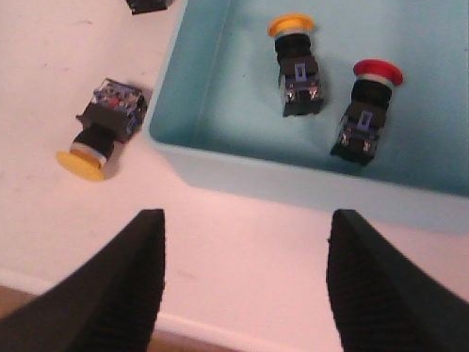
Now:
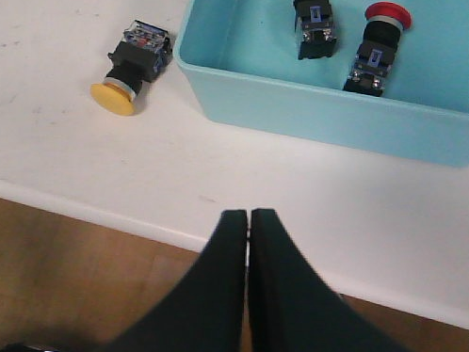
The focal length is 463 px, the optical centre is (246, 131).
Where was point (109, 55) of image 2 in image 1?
[78, 117]
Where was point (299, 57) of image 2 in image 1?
[284, 115]
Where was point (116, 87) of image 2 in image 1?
[84, 154]
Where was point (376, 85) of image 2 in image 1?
[366, 149]
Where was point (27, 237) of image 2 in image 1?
hidden
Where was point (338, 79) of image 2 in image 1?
[326, 137]
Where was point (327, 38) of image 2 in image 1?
[313, 97]
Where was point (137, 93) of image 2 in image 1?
[107, 158]
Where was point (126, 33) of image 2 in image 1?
[96, 93]
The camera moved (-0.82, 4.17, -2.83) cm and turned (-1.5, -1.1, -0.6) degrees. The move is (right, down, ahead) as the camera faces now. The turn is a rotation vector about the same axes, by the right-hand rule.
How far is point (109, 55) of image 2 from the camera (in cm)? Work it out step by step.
In image 1: (78, 117)
Lens distortion: small
With the camera's turn undone = (78, 117) rotated by (1.5, 1.1, 0.6) degrees = (88, 103)
Shift in y = 103 - 55 = 48 px
Pixels from centre = 103 - 131 = -28 px
Depth = (focal length * move down - pixels from centre * move ahead) / shift = (463 * 4.17 - (-28) * (-2.83)) / 48 = (1930.71 - 79.24) / 48 = 1851.47 / 48 = 38.6 cm
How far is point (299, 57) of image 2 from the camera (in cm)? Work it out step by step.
In image 1: (284, 115)
Lens distortion: small
With the camera's turn undone = (284, 115) rotated by (1.5, 1.1, 0.6) degrees = (293, 103)
Shift in y = 103 - 57 = 46 px
Pixels from centre = 103 - 131 = -28 px
Depth = (focal length * move down - pixels from centre * move ahead) / shift = (463 * 4.17 - (-28) * (-2.83)) / 46 = (1930.71 - 79.24) / 46 = 1851.47 / 46 = 40.2 cm
